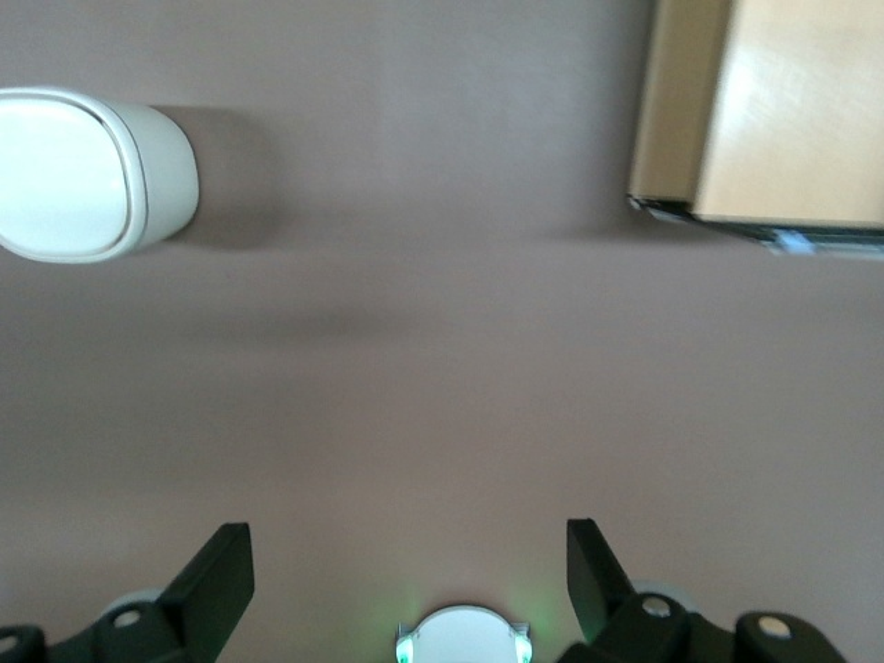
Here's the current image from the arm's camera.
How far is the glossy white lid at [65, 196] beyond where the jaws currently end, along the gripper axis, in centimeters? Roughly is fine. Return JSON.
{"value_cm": 27}

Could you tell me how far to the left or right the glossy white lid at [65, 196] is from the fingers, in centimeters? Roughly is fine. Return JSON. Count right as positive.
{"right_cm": -29}

